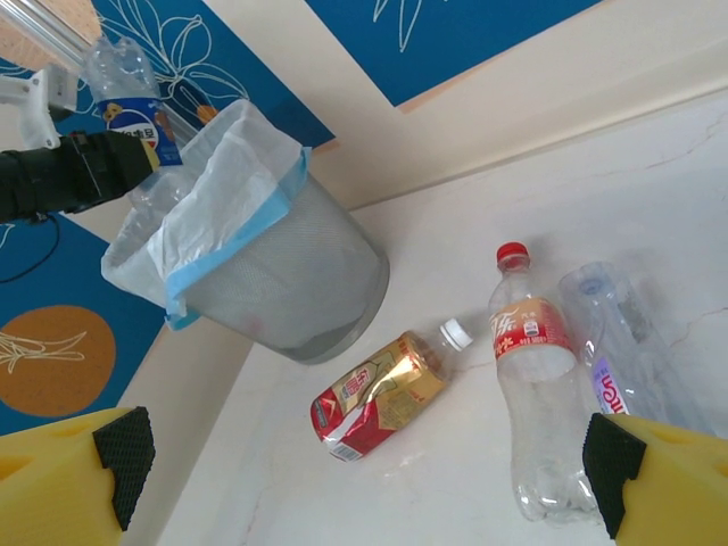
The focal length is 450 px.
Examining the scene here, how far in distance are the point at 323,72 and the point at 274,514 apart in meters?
0.558

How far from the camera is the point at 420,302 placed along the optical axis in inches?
21.62

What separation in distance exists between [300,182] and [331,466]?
1.051ft

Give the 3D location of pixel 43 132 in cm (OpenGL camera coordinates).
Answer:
(-28.4, 12.5, -39.5)

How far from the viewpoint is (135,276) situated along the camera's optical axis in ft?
1.497

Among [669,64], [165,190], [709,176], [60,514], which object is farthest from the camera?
[165,190]

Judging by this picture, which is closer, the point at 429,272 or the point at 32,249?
the point at 429,272

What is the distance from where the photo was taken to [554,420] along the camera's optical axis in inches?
12.92

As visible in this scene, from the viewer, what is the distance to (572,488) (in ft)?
0.953

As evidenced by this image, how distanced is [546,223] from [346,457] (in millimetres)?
324

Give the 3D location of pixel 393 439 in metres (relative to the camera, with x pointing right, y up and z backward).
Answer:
(0.032, -0.172, -0.459)

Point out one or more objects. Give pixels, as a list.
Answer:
- blue bottle (132, 98)

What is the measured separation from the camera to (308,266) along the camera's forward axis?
521 mm

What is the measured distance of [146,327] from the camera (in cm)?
73.9

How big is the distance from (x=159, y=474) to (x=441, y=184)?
0.648m

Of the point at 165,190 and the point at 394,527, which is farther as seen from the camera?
the point at 165,190

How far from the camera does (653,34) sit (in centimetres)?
42.5

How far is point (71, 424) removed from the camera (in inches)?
3.24
